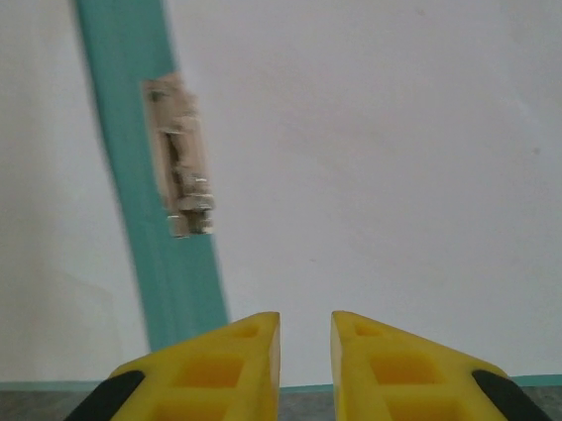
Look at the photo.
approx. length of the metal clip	99 mm
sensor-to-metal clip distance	240 mm
